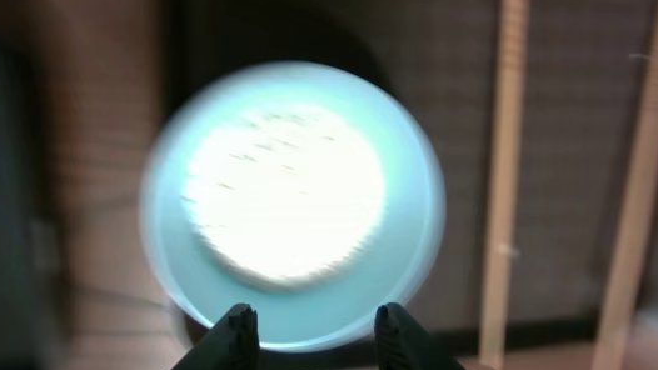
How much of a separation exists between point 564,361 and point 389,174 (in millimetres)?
191

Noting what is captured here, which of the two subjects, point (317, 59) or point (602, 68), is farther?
point (602, 68)

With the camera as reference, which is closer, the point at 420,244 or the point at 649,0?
the point at 420,244

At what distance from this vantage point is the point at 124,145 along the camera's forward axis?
7.42 inches

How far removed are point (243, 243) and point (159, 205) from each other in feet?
0.149

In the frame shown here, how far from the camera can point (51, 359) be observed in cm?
19.9

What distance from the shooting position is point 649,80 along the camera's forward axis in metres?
0.249

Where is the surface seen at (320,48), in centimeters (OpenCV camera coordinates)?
(-0.4, -6.8, 20.1)

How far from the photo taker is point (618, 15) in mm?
237

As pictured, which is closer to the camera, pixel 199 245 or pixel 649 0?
pixel 199 245

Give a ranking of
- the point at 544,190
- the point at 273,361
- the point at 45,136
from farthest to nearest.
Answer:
the point at 544,190
the point at 273,361
the point at 45,136

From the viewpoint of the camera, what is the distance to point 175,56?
7.32 inches

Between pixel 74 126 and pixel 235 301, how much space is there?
0.372ft

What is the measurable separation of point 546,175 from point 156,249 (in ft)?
0.725

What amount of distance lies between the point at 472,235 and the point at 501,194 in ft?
0.096

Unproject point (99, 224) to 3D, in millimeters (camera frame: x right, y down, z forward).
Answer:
(-112, 19, 193)

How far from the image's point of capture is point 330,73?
0.201m

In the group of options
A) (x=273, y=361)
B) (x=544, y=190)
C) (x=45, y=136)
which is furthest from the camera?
(x=544, y=190)

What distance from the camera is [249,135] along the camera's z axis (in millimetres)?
197

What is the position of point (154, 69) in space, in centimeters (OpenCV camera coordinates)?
(-8.1, -5.4, 18.5)

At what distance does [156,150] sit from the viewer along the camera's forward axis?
192 millimetres

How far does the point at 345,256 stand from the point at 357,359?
65mm

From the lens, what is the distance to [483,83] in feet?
0.739
